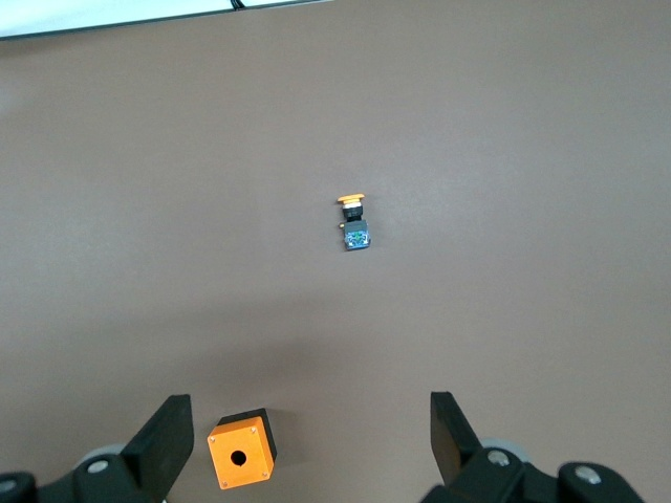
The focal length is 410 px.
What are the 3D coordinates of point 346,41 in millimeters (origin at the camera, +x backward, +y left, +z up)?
(-591, -12, 310)

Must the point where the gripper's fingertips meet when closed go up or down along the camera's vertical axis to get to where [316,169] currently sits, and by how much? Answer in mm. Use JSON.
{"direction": "up", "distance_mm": 184}

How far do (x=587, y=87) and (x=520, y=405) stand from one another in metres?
0.478

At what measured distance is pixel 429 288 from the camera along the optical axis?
603 millimetres

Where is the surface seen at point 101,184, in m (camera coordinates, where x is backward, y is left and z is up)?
(-0.610, 0.359, 0.103)

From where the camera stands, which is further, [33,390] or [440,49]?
[33,390]

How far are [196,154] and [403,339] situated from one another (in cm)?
41.4

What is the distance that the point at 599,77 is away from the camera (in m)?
0.582

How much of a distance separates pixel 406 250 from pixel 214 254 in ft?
0.941

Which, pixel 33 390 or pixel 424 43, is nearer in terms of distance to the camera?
pixel 424 43

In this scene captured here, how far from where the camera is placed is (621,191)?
0.588m

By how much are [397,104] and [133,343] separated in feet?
1.763

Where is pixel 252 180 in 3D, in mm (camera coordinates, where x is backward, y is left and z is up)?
(-604, 128, 108)

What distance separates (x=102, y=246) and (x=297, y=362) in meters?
0.345

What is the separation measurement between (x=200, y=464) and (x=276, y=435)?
5.02 inches

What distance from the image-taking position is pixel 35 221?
61.5 centimetres

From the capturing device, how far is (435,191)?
1.959ft

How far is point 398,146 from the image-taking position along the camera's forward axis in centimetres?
59.6

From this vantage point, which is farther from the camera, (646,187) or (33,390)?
(33,390)

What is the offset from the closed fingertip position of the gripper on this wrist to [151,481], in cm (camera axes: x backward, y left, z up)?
(4.6, 4.4, -0.7)

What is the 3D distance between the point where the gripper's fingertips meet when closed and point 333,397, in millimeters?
477

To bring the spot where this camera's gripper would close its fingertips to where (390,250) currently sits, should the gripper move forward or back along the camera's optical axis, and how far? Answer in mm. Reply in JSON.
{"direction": "forward", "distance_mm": 439}

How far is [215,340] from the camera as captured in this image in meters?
0.615

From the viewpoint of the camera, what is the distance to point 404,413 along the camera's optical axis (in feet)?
2.007

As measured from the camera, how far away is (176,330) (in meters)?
0.616
